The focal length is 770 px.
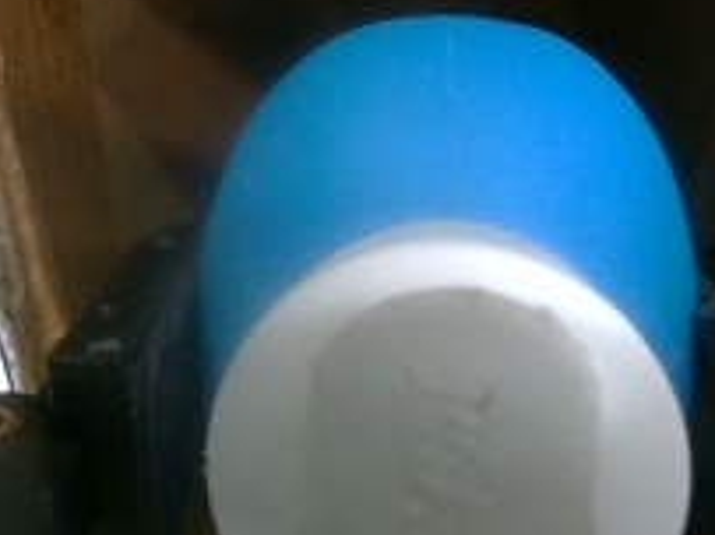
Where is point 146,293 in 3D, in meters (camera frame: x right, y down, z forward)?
(-0.022, 0.003, 0.080)

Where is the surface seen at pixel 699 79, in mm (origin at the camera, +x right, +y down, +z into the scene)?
(55, -30, 121)

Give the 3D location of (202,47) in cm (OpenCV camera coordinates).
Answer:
(-3.2, -4.6, 15.5)

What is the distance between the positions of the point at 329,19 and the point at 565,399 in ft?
0.631

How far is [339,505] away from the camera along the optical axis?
6.2cm

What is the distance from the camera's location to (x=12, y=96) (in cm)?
8.8

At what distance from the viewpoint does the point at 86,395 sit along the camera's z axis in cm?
6.9

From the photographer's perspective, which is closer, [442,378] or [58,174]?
[442,378]

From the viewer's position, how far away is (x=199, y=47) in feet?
0.500

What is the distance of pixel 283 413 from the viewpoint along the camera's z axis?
6.2 cm

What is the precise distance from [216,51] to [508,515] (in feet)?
0.426

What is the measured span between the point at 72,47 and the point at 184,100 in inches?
1.59

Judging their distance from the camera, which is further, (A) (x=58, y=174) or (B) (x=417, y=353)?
(A) (x=58, y=174)

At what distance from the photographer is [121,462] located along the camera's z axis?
0.071 metres

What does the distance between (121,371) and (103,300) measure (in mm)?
14

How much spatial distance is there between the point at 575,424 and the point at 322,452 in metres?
0.020

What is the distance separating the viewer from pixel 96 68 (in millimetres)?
109

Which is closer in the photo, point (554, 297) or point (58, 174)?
point (554, 297)

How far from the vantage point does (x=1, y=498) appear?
2.43 inches

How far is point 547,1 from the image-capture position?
8.68 inches

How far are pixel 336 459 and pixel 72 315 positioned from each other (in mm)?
37
